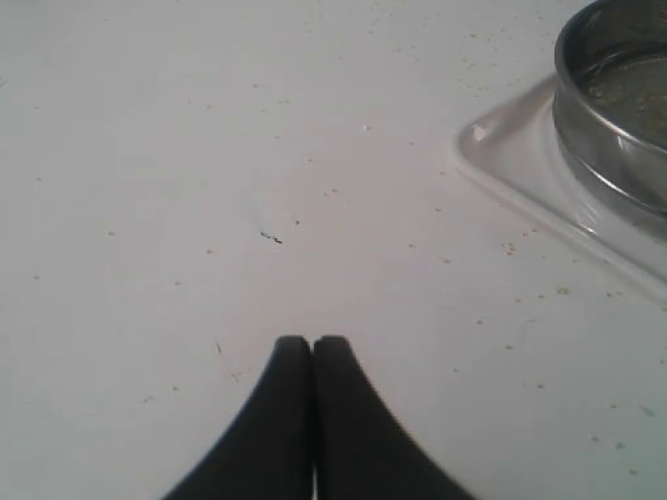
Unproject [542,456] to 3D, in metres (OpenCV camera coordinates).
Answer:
(0.076, 0.075, 0.247)

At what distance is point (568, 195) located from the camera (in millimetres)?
339

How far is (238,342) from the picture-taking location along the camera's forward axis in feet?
0.93

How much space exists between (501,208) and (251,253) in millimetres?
131

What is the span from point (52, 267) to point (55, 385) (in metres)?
0.07

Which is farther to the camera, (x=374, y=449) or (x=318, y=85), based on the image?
(x=318, y=85)

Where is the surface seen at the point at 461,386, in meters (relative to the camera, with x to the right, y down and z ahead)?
(0.051, 0.055, 0.267)

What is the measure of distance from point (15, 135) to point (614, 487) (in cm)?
37.3

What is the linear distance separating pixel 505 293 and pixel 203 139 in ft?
0.66

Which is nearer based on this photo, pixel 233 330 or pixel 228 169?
pixel 233 330

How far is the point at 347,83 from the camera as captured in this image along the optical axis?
0.42m

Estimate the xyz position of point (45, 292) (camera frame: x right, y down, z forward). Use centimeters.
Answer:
(-13.9, 2.0, 30.7)

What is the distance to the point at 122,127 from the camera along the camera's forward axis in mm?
399

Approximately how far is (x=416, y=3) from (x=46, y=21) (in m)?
0.30

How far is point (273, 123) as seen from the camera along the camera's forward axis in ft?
1.30

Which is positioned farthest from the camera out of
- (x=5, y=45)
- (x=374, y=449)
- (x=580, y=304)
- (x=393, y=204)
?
(x=5, y=45)

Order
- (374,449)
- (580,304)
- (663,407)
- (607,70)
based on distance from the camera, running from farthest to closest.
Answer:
1. (607,70)
2. (580,304)
3. (663,407)
4. (374,449)

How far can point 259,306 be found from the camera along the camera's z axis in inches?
11.69

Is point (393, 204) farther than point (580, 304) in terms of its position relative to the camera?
Yes

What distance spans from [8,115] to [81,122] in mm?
54

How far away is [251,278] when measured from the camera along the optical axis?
0.31 metres

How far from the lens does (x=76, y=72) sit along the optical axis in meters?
0.45

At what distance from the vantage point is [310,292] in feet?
0.99
